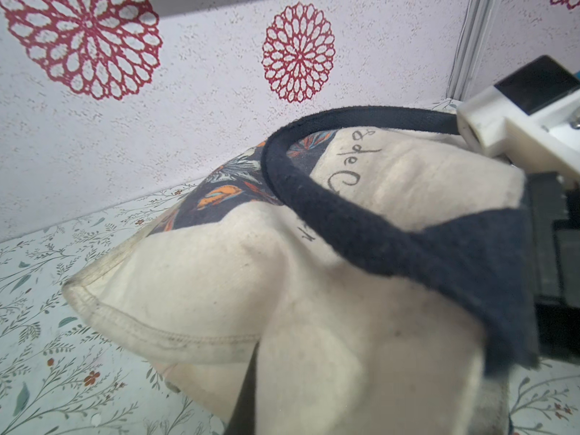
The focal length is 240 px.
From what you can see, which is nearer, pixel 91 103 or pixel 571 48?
pixel 91 103

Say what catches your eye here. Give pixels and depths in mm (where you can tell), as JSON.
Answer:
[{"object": "fuzzy strap", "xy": [347, 226]}, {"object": "canvas bag", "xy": [197, 293], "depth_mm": 113}]

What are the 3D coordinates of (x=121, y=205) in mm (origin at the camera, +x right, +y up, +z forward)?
(-346, 23, 492)

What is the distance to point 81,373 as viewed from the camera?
0.26m

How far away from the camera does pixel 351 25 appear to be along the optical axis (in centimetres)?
50.7

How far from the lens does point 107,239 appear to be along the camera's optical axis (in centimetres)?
41.7

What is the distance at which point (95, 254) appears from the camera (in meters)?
0.39

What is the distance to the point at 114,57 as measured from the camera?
0.41 metres

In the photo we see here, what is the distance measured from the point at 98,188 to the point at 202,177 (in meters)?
0.21

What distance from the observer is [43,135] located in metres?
0.43

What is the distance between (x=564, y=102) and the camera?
116mm

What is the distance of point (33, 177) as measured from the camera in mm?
451

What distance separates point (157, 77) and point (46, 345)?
41.9cm

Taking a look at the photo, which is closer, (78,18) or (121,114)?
(78,18)

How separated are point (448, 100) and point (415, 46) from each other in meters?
0.18

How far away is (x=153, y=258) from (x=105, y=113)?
462mm

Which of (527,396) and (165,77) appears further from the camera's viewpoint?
(165,77)

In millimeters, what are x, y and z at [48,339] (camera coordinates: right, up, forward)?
(-294, -140, 290)
